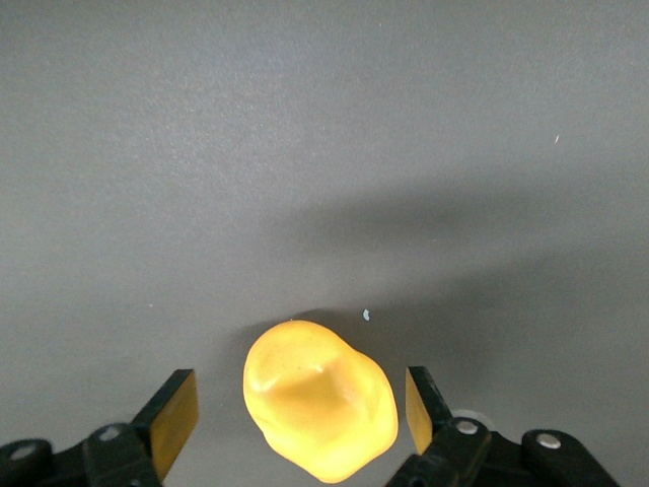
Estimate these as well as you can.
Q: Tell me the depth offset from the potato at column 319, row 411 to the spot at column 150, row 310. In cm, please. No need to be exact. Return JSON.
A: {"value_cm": 4}
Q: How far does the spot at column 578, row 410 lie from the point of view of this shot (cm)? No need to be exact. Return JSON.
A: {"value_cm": 24}
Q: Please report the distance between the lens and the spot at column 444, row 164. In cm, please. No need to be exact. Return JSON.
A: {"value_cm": 21}
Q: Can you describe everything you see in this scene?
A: A smooth, lumpy yellow object sits on a plain grey surface near the bottom of the view. Two black gripper jaws with yellowish inner faces are open on either side of it. There are soft shadows and a few tiny pale specks on the surface, which is otherwise bare.
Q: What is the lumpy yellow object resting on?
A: It is resting on a plain grey surface.
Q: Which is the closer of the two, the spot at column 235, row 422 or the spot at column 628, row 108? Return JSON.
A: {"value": "spot at column 628, row 108"}
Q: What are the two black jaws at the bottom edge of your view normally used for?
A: They are normally used for gripping and holding objects.
